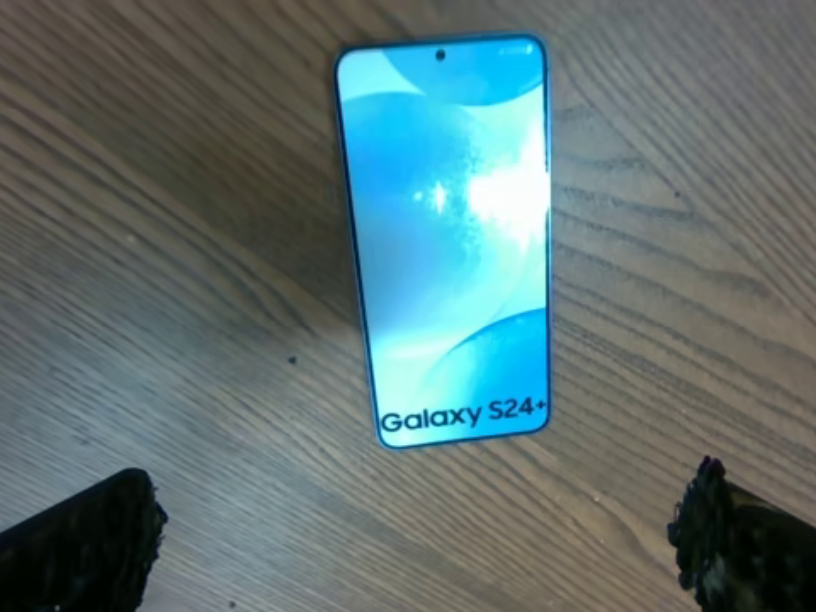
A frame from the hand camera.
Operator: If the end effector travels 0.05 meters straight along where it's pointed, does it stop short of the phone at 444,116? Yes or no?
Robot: Yes.
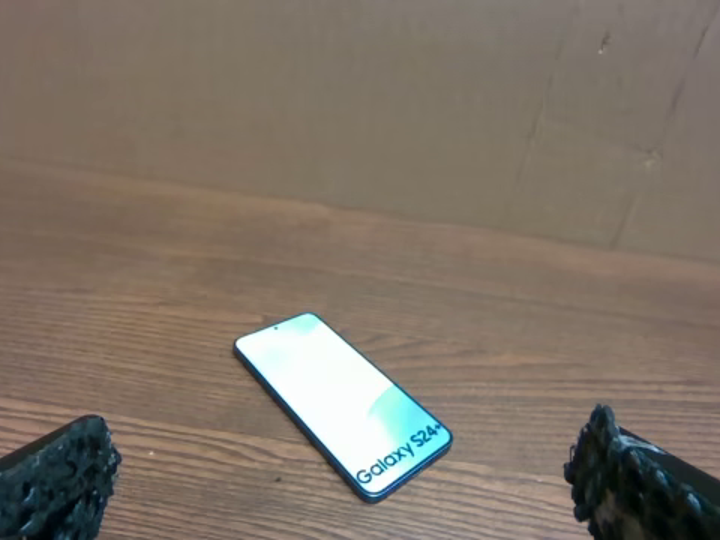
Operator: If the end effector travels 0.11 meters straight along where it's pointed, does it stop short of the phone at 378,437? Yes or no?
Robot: Yes.
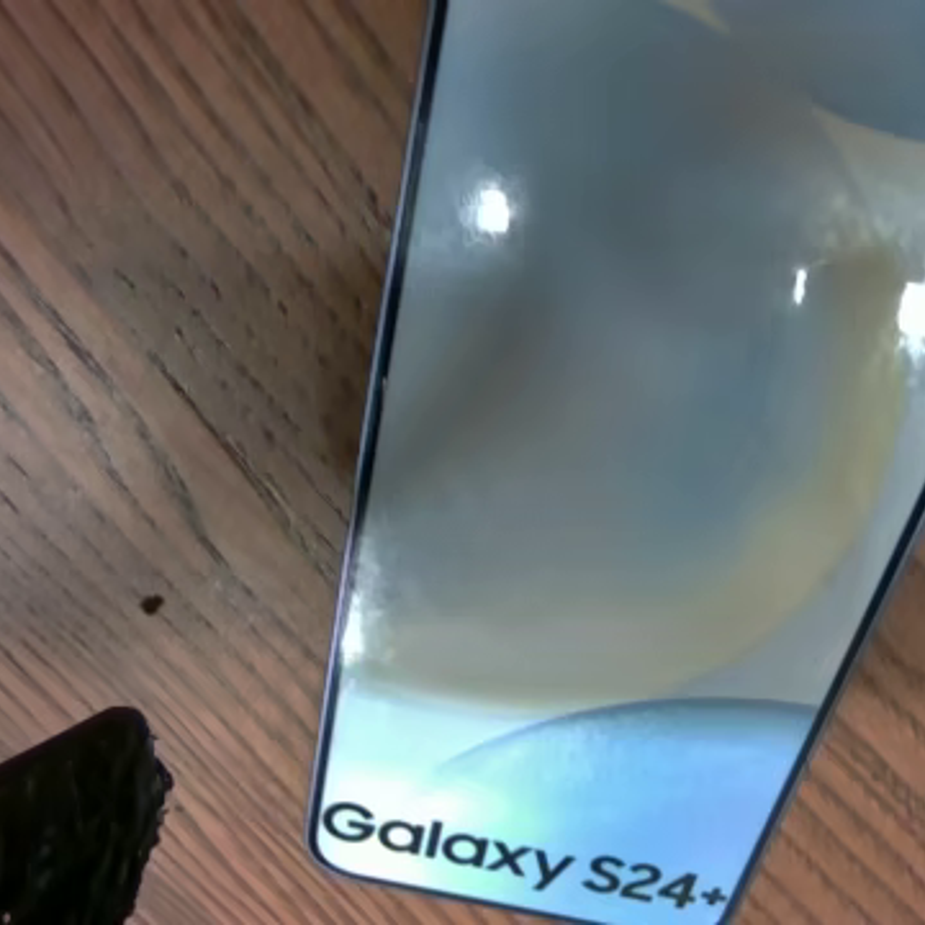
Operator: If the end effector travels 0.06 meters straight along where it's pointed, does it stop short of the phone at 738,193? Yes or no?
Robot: No.
